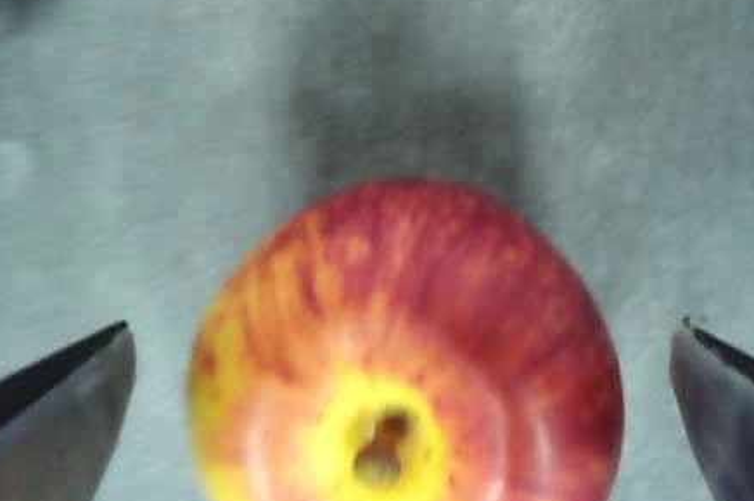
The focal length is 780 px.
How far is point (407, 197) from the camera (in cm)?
12.5
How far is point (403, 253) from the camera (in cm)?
11.7
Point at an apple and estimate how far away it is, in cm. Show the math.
Position in the image: (408, 386)
Endpoints: (187, 398), (621, 389)
Size in pixels = sqrt((621 - 187)^2 + (398 - 389)^2) = 434 px
Actual size ≈ 6.9 cm
Distance from the camera = focal length * actual size / size in pixels = 780 * 6.9 / 434 = 12.4 cm
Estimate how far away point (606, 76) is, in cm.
17.4
